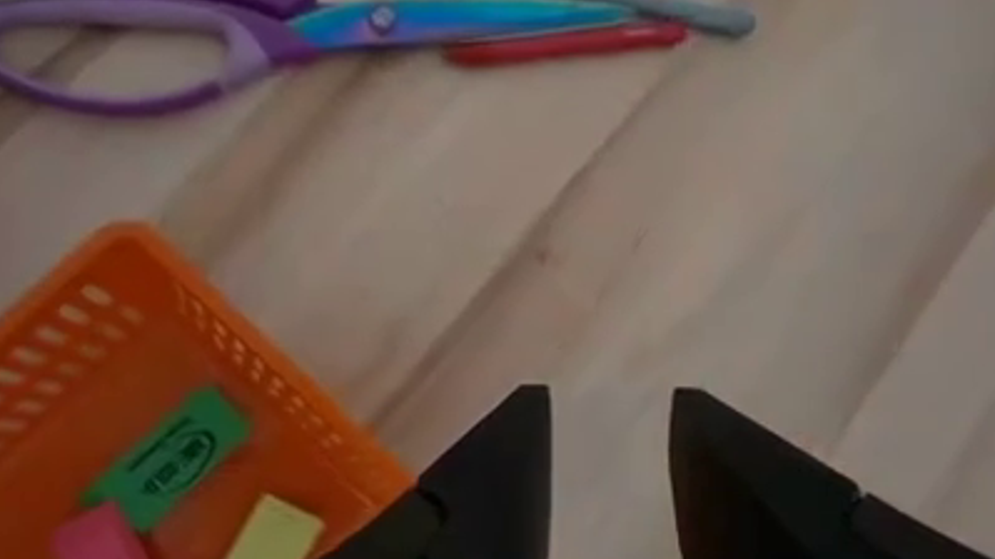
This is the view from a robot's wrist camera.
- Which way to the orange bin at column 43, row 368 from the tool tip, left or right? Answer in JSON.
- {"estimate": "left"}
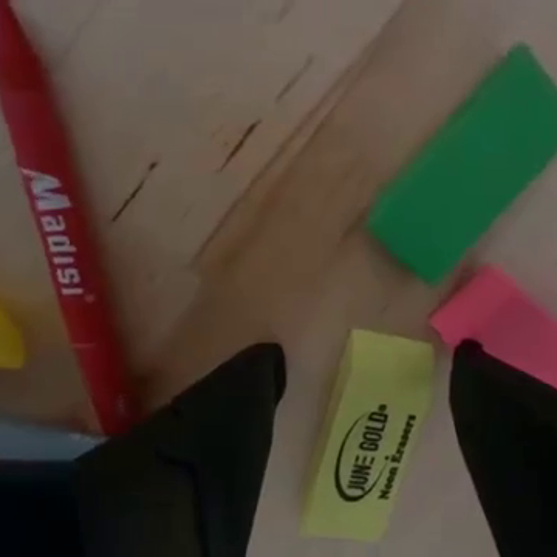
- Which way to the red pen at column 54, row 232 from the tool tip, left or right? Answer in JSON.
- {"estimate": "left"}
